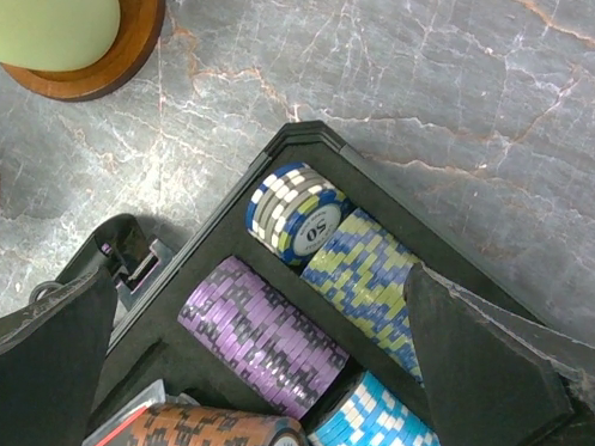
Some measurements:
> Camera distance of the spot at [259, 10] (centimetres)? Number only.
28.4
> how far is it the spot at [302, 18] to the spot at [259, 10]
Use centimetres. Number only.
2.5
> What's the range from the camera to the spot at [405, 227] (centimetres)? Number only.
22.3
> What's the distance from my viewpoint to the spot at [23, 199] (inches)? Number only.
11.9
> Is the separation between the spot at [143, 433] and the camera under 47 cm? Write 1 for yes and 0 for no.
1
